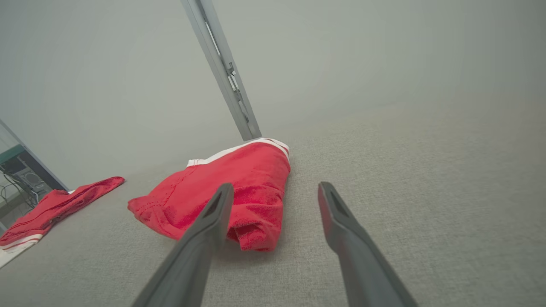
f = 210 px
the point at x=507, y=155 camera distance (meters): 0.201
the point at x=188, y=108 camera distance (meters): 0.717
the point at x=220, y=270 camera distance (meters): 0.196
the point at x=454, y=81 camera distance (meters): 0.579
